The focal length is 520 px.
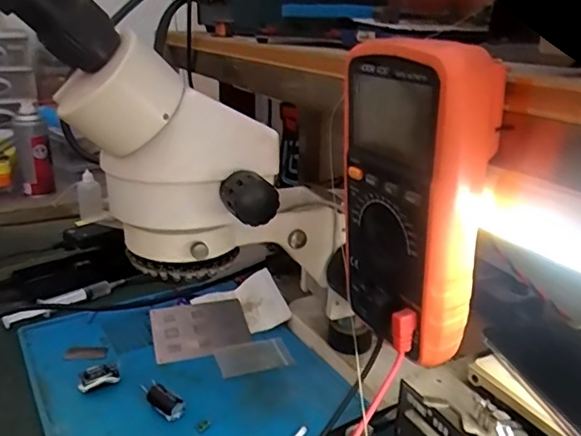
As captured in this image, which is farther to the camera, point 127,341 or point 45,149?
point 45,149

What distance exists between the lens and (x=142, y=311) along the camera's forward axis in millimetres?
588

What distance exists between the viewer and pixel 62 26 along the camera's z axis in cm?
30.0

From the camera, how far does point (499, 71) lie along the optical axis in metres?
0.25

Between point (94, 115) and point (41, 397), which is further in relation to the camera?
point (41, 397)

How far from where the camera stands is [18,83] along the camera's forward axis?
99.0 cm

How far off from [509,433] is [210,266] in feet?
0.74

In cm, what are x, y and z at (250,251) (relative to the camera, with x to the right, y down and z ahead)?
(-5.3, 4.4, 69.1)

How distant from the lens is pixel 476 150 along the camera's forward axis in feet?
0.84

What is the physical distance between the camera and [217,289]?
617mm

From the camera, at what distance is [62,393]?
1.521 feet

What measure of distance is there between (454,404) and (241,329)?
274 millimetres

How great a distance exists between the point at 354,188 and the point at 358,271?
0.06 meters

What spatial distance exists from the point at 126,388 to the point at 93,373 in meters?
0.03

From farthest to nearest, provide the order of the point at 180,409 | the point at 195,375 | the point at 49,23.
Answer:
1. the point at 195,375
2. the point at 180,409
3. the point at 49,23

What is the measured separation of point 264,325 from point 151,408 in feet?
0.53

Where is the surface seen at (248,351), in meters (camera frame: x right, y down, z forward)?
(-0.043, 0.136, 0.533)

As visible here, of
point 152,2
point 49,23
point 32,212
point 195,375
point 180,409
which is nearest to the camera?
point 49,23

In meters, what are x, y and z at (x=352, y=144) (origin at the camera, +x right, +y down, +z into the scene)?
(0.038, -0.045, 0.318)

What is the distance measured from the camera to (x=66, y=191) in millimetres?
834

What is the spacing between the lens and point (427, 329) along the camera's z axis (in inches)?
11.50

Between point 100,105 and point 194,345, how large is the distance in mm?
303
